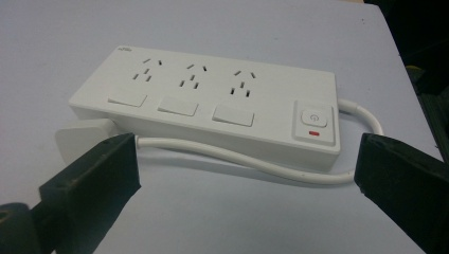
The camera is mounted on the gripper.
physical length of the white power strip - 209 mm
